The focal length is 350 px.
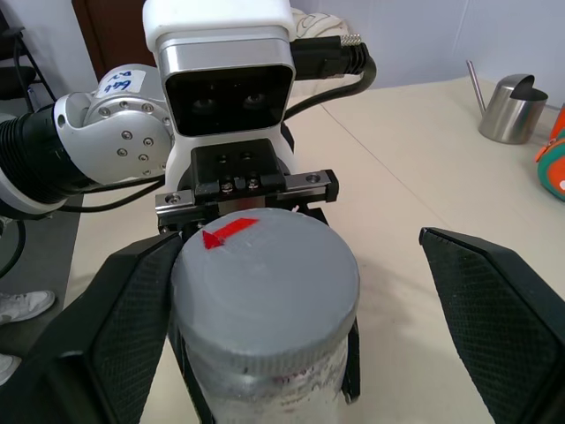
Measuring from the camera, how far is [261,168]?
0.470 feet

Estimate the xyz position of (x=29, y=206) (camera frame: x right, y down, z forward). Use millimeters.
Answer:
(-162, -3, 228)

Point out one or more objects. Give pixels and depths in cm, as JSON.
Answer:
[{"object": "round flat grey screw lid", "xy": [266, 283], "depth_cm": 8.7}]

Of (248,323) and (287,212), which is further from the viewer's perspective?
(287,212)

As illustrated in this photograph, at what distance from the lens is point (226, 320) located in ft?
0.259

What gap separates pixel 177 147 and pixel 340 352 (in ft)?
0.348

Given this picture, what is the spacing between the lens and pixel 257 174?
0.141m

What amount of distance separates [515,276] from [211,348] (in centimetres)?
6.5

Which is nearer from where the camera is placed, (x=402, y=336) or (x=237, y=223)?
(x=237, y=223)

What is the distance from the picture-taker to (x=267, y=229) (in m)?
0.101

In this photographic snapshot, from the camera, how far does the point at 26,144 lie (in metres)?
0.209

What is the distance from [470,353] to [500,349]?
0.012 meters

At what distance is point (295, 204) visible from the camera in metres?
0.148

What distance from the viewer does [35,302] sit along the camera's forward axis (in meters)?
1.055

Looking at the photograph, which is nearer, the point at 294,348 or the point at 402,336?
the point at 294,348

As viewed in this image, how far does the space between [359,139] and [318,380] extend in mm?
514

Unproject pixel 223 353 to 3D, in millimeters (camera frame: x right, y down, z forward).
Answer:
(-11, 31, 75)

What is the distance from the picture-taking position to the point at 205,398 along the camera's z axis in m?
0.099
